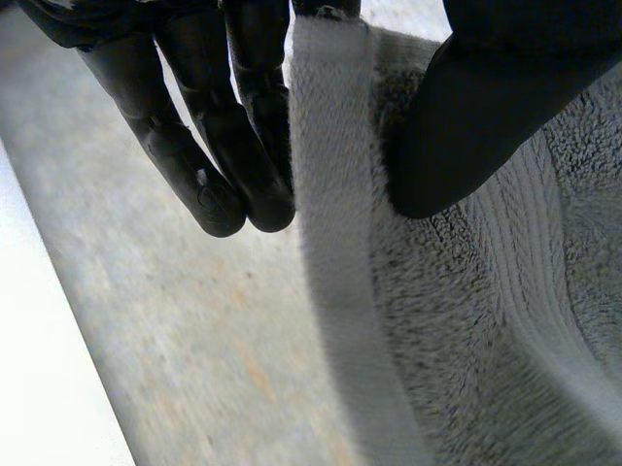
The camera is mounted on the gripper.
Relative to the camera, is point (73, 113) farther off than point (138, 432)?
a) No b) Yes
b) Yes

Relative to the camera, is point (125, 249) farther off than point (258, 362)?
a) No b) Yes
b) Yes

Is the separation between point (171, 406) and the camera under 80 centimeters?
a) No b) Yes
b) Yes

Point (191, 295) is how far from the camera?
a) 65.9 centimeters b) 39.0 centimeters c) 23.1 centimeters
a) 65.9 centimeters

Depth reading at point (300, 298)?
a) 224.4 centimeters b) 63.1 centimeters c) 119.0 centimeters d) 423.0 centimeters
b) 63.1 centimeters

